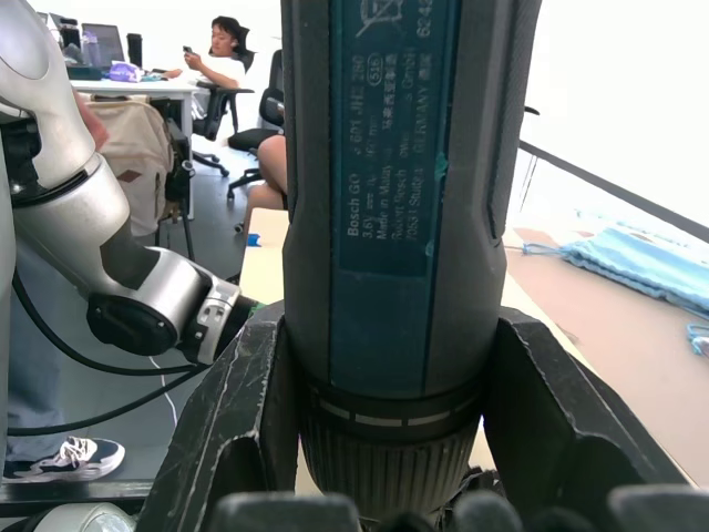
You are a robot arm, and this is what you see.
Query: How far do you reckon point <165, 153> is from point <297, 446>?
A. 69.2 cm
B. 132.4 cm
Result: B. 132.4 cm
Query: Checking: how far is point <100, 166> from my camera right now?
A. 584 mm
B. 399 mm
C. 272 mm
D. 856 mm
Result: C. 272 mm
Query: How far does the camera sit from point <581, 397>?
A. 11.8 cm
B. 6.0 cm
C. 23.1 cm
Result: B. 6.0 cm
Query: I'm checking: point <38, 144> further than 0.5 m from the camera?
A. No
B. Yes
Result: A. No
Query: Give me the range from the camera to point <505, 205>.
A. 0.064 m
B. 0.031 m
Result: A. 0.064 m
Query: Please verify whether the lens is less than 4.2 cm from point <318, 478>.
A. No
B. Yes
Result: A. No
